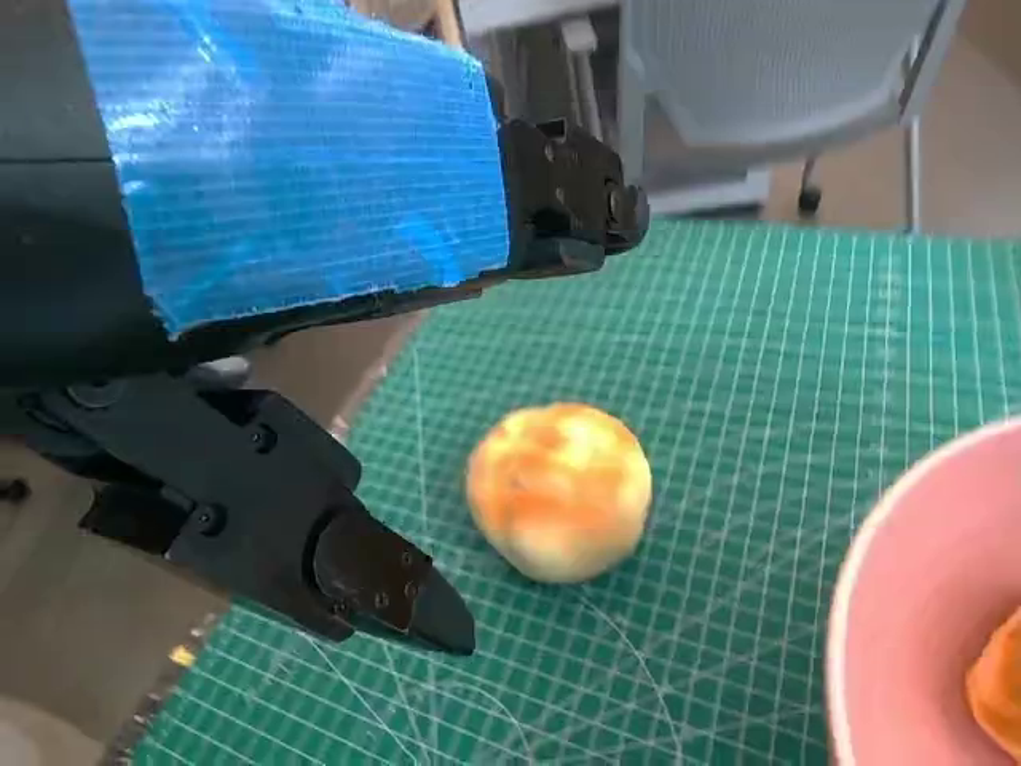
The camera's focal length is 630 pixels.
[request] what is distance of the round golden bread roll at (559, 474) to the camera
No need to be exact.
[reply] About 10 inches
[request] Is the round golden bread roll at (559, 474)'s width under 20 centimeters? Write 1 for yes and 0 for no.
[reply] 1
